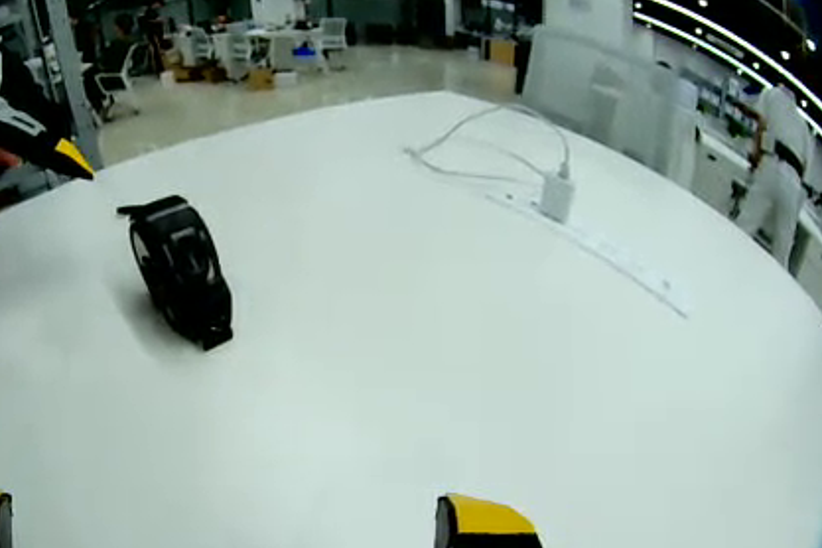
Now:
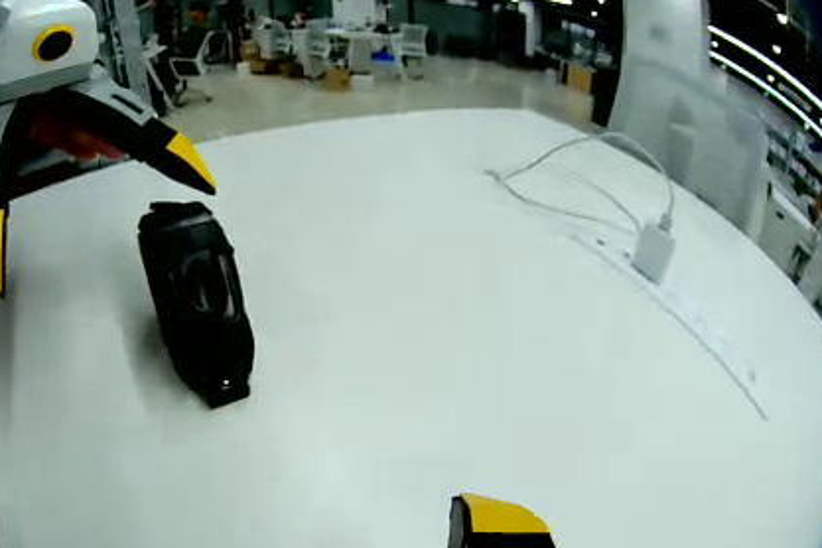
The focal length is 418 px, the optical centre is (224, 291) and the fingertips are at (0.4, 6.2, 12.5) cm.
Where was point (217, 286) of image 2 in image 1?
[202, 253]
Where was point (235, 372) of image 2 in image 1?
[220, 319]
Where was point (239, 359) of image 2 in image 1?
[222, 310]
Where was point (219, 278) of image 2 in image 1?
[203, 247]
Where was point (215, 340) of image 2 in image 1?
[200, 298]
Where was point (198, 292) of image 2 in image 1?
[188, 258]
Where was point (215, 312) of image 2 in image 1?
[202, 274]
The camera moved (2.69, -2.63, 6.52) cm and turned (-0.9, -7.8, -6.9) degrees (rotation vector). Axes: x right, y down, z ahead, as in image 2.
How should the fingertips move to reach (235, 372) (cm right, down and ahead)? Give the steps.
Same point in image 1: (220, 319)
Lens distortion: small
Corrected for the turn = (220, 319) rotated by (0.9, 7.8, 6.9) degrees = (274, 315)
Parallax in y = 315 - 372 = -57 px
Pixels from centre = 315 - 291 = 24 px
Depth = (focal length * move down - pixels from centre * move ahead) / parallax = (418 * (-2.63) - 24 * 6.52) / (-57) = (-1099.34 - 156.48) / (-57) = -1255.82 / (-57) = 22.0 cm
Right of the camera = (x - centre x) * depth / focal length = (235 - 224) * 22.0 / 418 = 0.6 cm
Down from the camera = (y - centre y) * depth / focal length = (372 - 291) * 22.0 / 418 = 4.3 cm
From the fingertips = (right, down, depth) - fingertips = (0.6, 4.3, 22.0) - (0.4, 6.2, 12.5) = (0.2, -1.9, 9.5) cm
Would the fingertips close on that exact spot? no
